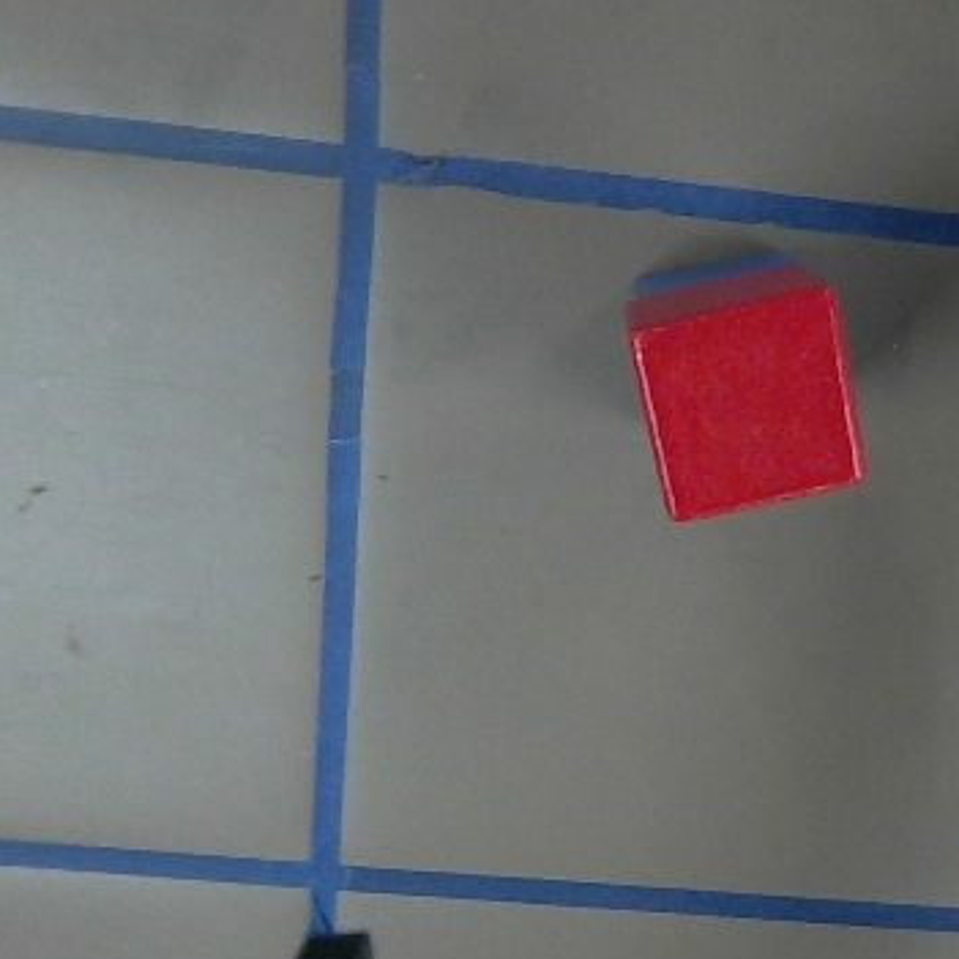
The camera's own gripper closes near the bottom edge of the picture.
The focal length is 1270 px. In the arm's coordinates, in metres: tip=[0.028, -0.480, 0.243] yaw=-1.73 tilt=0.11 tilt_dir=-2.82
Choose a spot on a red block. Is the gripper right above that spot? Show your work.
Red block: at (741, 348)
Spot straight below the gripper: (655, 513)
Error right in the image ≈ 0.016 m
Error up in the image ≈ 0.061 m
Image right, in the arm's axes = (cos(yaw), sin(yaw)) = (cos(-1.73), sin(-1.73)) = (-0.159, -0.987)
Image up, in the arm's axes = (-sin(yaw), cos(yaw)) = (0.987, -0.159)
Move = error right × image right + error up × image up = 0.016 × (-0.159, -0.987) + 0.061 × (0.987, -0.159) = (0.058, -0.025) m
Goal = tip + move = (0.028, -0.480) + (0.058, -0.025) = (0.086, -0.505) m
Length of the move = √(0.058² + (-0.025)²) = 0.063 m
Lined up (within 0.02 m)? 0.063 ≥ 0.02, so no
